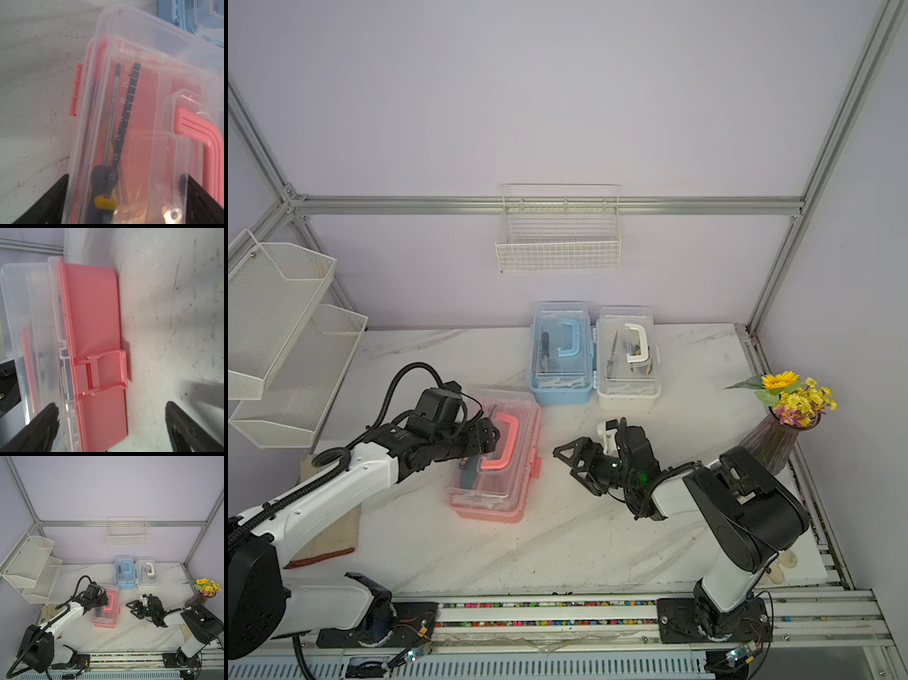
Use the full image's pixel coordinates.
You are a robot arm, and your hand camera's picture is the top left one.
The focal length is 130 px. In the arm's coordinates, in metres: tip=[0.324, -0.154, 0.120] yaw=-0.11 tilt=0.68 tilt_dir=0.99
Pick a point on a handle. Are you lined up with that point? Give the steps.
Handle: at (208, 139)
Spot straight below the gripper: (103, 154)
Gap right in the picture ≈ 0.056 m
Gap up in the picture ≈ 0.029 m
Picture right, in the arm's axes = (cos(yaw), sin(yaw)) = (cos(-0.11), sin(-0.11)) = (0.994, -0.110)
Picture up, in the arm's axes = (-sin(yaw), cos(yaw)) = (0.110, 0.994)
Move = gap right × picture right + gap up × picture up = 0.056 × (0.994, -0.110) + 0.029 × (0.110, 0.994) = (0.059, 0.023) m
Goal = tip + move = (0.324, -0.154) + (0.059, 0.023) = (0.383, -0.131) m
Length of the move = √(0.059² + 0.023²) = 0.063 m
Lined up (within 0.02 m)? 0.063 ≥ 0.02, so no
